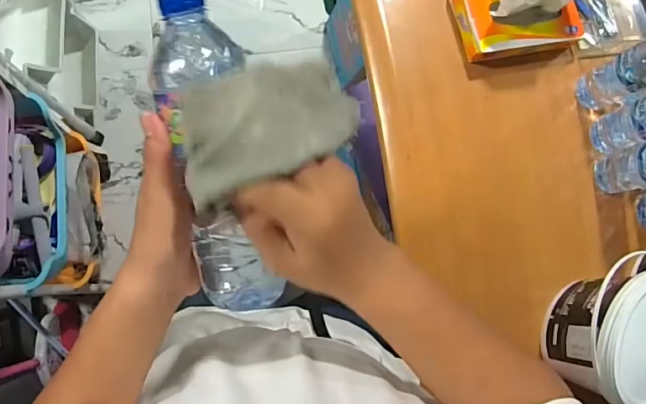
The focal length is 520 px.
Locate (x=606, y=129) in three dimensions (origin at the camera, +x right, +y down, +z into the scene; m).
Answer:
(0.481, -0.103, 0.768)

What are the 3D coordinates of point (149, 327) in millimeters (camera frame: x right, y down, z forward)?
(-118, 91, 342)

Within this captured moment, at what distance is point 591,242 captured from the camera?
2.520ft

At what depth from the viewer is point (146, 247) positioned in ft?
1.065

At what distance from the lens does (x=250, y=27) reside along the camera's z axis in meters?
1.510

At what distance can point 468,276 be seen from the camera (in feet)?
2.390

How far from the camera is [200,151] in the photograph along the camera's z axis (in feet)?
0.939

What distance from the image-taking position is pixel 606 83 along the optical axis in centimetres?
75.3

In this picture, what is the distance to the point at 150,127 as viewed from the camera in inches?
12.21

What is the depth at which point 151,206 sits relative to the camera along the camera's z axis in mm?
320

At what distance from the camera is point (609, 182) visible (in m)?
0.779

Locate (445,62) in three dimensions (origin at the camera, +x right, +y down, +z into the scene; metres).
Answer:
(0.193, -0.208, 0.761)
